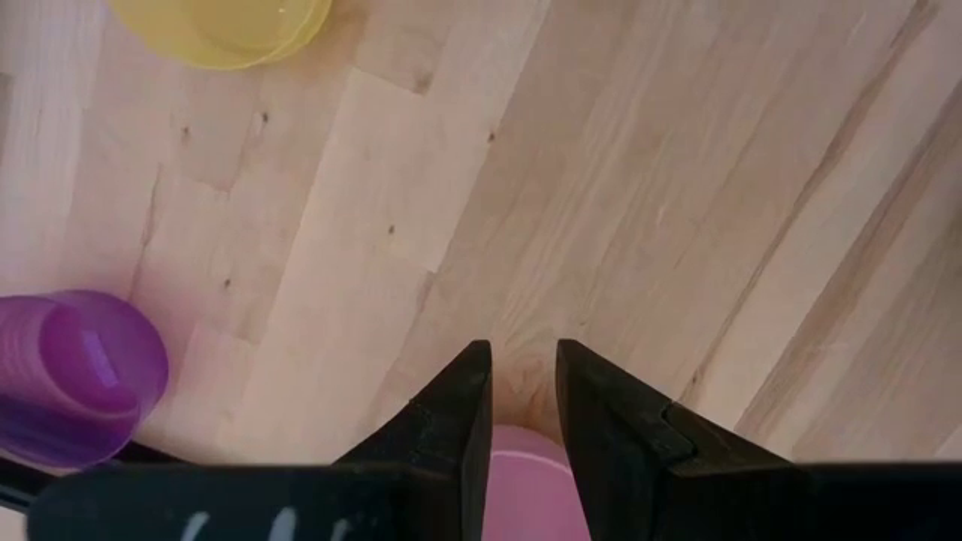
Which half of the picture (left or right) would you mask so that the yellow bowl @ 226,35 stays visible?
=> Right.
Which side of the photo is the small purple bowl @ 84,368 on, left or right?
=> Left.
